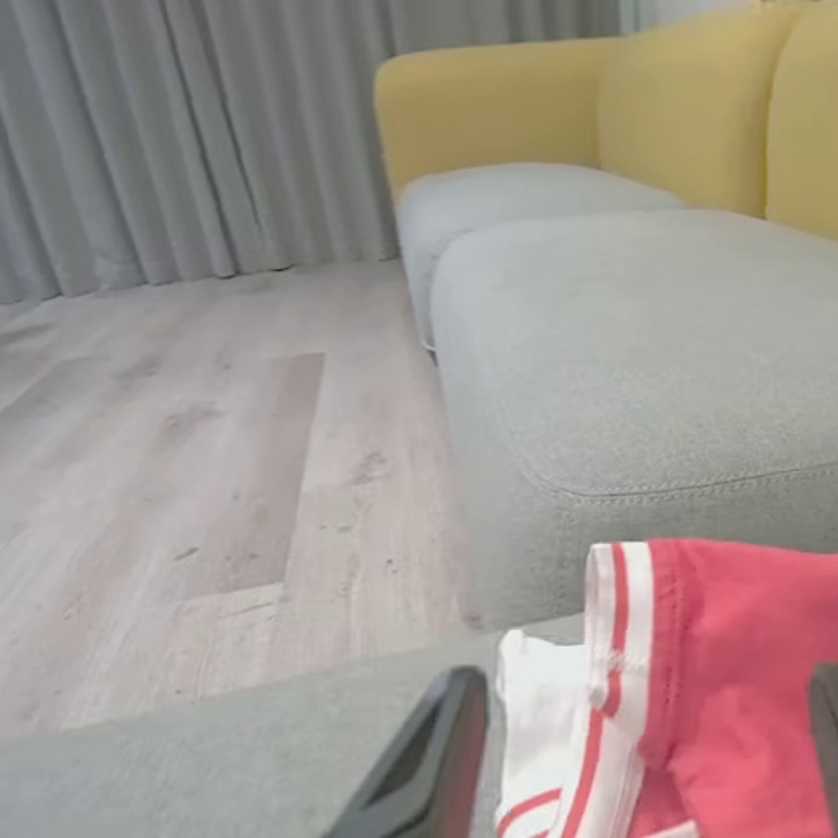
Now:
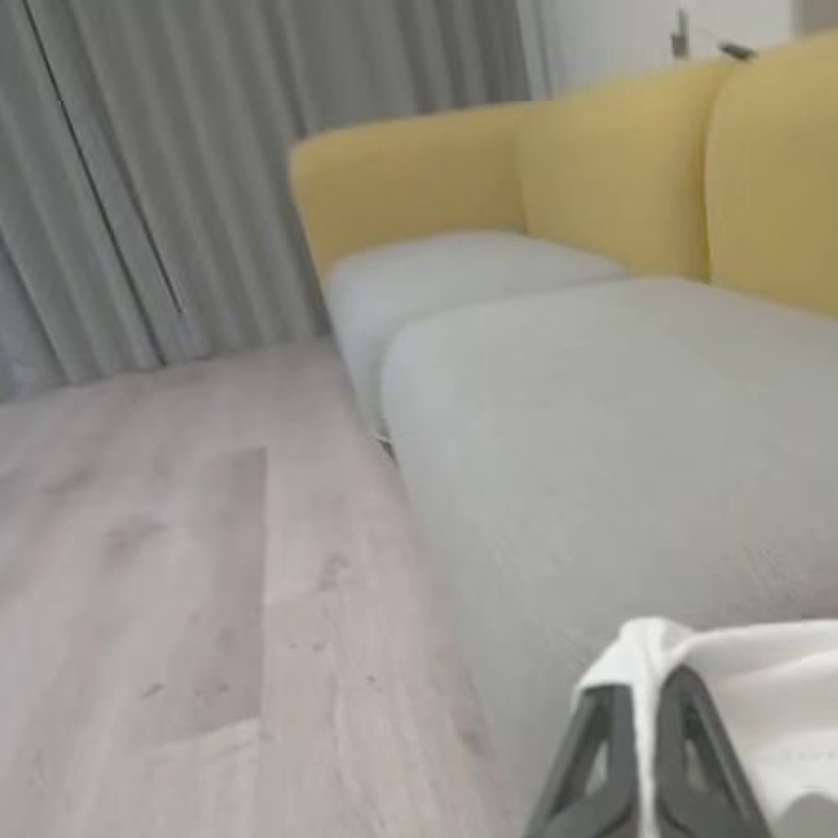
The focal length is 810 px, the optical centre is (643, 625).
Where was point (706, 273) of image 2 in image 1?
[760, 209]
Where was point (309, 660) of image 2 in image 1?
[335, 540]
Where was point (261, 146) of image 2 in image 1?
[352, 71]
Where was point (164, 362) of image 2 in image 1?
[239, 271]
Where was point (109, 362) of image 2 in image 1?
[188, 267]
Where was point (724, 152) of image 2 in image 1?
[788, 89]
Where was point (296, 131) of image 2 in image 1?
[386, 52]
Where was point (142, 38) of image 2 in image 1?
out of view
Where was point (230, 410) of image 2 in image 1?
[295, 320]
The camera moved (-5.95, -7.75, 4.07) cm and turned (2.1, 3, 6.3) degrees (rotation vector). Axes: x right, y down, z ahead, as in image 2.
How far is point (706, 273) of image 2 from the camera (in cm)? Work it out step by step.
Match in image 1: (760, 209)
Lens distortion: small
Corrected for the turn = (760, 209) rotated by (-2.1, -3, -6.3) degrees = (672, 240)
Disparity in x = 672 - 706 = -34 px
Pixels from centre = 672 - 643 = 29 px
Depth = (focal length · move right - pixels from centre · move ahead) / disparity = (810 · (-5.95) - 29 · 4.07) / (-34) = (-4819.5 - 118.03) / (-34) = -4937.53 / (-34) = 145.2 cm
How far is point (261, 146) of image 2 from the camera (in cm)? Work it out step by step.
Match in image 1: (352, 71)
Lens distortion: too large to triangulate
Depth by eye ≈ 277.1 cm
